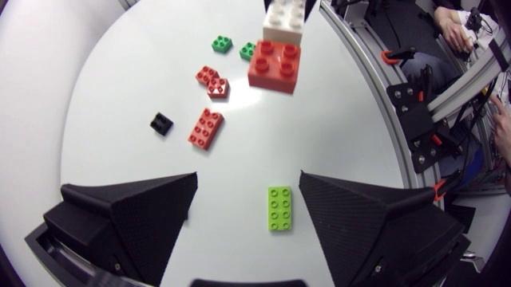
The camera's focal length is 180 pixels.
**Quick one: depth of the lime brick? Give it in cm.**
22.7

**Edge to edge, how wide is the lime brick? Give it in cm.**
3.2

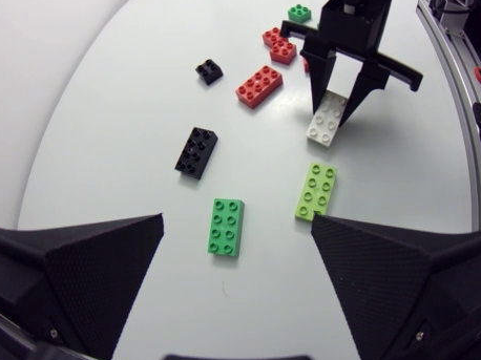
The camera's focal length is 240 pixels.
**Quick one: depth of the small green brick at x=300, y=14? Give it in cm.**
35.7

